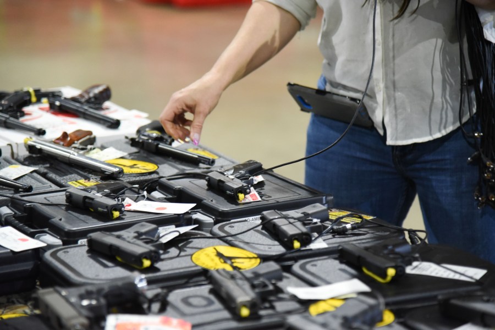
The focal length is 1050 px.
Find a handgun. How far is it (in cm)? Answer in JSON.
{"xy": [71, 157], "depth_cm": 238.3}
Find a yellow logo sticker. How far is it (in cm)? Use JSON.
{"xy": [225, 258], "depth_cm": 178.7}
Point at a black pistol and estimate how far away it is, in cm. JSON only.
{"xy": [164, 144], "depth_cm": 248.3}
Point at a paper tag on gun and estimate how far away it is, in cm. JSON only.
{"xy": [158, 207], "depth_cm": 200.7}
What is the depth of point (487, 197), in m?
2.144
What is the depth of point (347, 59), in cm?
222.9
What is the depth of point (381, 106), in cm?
219.6
